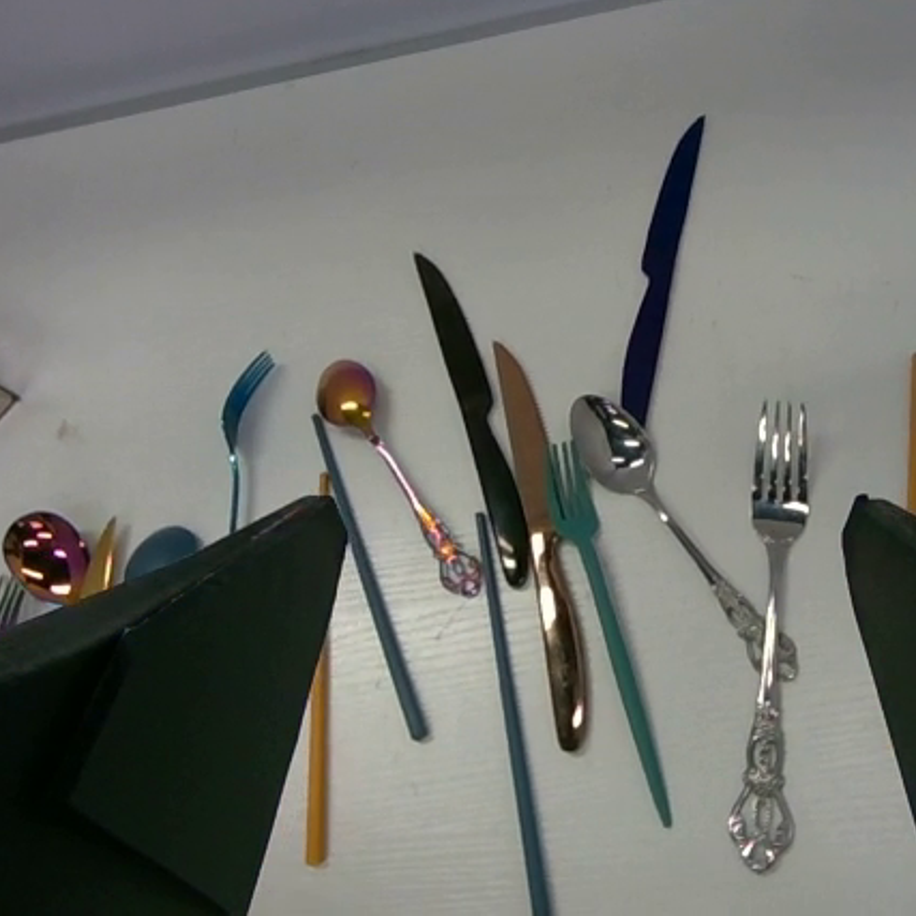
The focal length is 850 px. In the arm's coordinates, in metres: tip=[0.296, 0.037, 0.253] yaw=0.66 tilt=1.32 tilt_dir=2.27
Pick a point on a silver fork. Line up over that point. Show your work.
Silver fork: at (758, 820)
Where the gripper would land: (688, 697)
Gap right in the image ≈ 0.025 m
Gap up in the image ≈ -0.049 m
Image right, in the arm's axes = (cos(yaw), sin(yaw)) = (cos(0.66), sin(0.66)) = (0.790, 0.613)
Image up, in the arm's axes = (-sin(yaw), cos(yaw)) = (-0.613, 0.790)
Move = gap right * image right + gap up * image up = 0.025 * (0.790, 0.613) + (-0.049) * (-0.613, 0.790) = (0.050, -0.023) m
Goal = tip + move = (0.296, 0.037) + (0.050, -0.023) = (0.346, 0.014) m
Distance to move = sqrt(0.050^2 + (-0.023)^2) = 0.055 m
Lined up before moving (within 0.02 m)? 0.055 >= 0.02, so no
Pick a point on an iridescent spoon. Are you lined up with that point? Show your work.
Iridescent spoon: at (43, 550)
Where the gripper would land: (688, 697)
Gap right in the image ≈ -0.327 m
Gap up in the image ≈ 0.076 m
Image right, in the arm's axes = (cos(yaw), sin(yaw)) = (cos(0.66), sin(0.66)) = (0.790, 0.613)
Image up, in the arm's axes = (-sin(yaw), cos(yaw)) = (-0.613, 0.790)
Move = gap right * image right + gap up * image up = -0.327 * (0.790, 0.613) + 0.076 * (-0.613, 0.790) = (-0.305, -0.140) m
Goal = tip + move = (0.296, 0.037) + (-0.305, -0.140) = (-0.009, -0.103) m
Distance to move = sqrt((-0.305)^2 + (-0.140)^2) = 0.336 m
Lined up (within 0.02 m)? 0.336 >= 0.02, so no
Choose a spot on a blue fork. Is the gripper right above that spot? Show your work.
Blue fork: at (262, 363)
Where the gripper would land: (688, 697)
Gap right in the image ≈ -0.232 m
Gap up in the image ≈ 0.187 m
Image right, in the arm's axes = (cos(yaw), sin(yaw)) = (cos(0.66), sin(0.66)) = (0.790, 0.613)
Image up, in the arm's axes = (-sin(yaw), cos(yaw)) = (-0.613, 0.790)
Move = gap right * image right + gap up * image up = -0.232 * (0.790, 0.613) + 0.187 * (-0.613, 0.790) = (-0.298, 0.006) m
Goal = tip + move = (0.296, 0.037) + (-0.298, 0.006) = (-0.002, 0.043) m
Distance to move = sqrt((-0.298)^2 + 0.006^2) = 0.298 m
Lined up (within 0.02 m)? 0.298 >= 0.02, so no
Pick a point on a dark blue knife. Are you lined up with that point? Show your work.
Dark blue knife: at (672, 202)
Where the gripper would land: (688, 697)
Gap right in the image ≈ 0.006 m
Gap up in the image ≈ 0.272 m
Image right, in the arm's axes = (cos(yaw), sin(yaw)) = (cos(0.66), sin(0.66)) = (0.790, 0.613)
Image up, in the arm's axes = (-sin(yaw), cos(yaw)) = (-0.613, 0.790)
Move = gap right * image right + gap up * image up = 0.006 * (0.790, 0.613) + 0.272 * (-0.613, 0.790) = (-0.162, 0.219) m
Goal = tip + move = (0.296, 0.037) + (-0.162, 0.219) = (0.134, 0.256) m
Distance to move = sqrt((-0.162)^2 + 0.219^2) = 0.272 m
Lined up (within 0.02 m)? 0.272 >= 0.02, so no
